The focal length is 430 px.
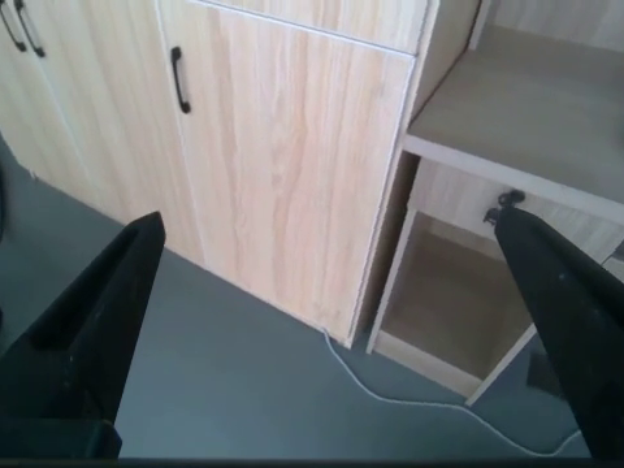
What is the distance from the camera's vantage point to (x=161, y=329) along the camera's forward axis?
43.64 inches

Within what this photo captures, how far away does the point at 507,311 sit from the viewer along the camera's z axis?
1065 millimetres

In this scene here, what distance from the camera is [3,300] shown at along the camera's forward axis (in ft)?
3.670

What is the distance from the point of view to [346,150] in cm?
70.0

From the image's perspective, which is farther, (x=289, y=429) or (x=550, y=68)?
(x=289, y=429)

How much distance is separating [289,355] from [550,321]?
3.403 feet

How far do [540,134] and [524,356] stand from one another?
69.5 centimetres

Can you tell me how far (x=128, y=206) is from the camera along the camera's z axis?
1170mm

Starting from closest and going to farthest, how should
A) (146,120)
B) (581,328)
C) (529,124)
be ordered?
(581,328)
(529,124)
(146,120)

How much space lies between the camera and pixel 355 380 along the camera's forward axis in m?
1.066

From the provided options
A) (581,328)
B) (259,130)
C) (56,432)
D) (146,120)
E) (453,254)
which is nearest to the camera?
(56,432)

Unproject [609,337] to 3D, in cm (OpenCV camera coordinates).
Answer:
(5.8, 2.0, 8.5)

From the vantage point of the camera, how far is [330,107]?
2.178 ft

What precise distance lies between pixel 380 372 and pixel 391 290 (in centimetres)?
28.0

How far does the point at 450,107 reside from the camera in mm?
686

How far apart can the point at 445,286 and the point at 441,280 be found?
20mm

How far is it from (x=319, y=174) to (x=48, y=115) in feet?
2.554

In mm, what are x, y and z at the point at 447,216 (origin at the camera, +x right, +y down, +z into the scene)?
(219, -27, 702)

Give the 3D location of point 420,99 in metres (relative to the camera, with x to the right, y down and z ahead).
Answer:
(0.159, -0.196, 0.639)

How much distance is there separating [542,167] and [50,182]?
1.367 m

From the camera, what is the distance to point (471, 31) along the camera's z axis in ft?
2.598

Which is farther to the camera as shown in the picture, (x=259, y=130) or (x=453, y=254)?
(x=453, y=254)

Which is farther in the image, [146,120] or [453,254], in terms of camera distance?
[453,254]
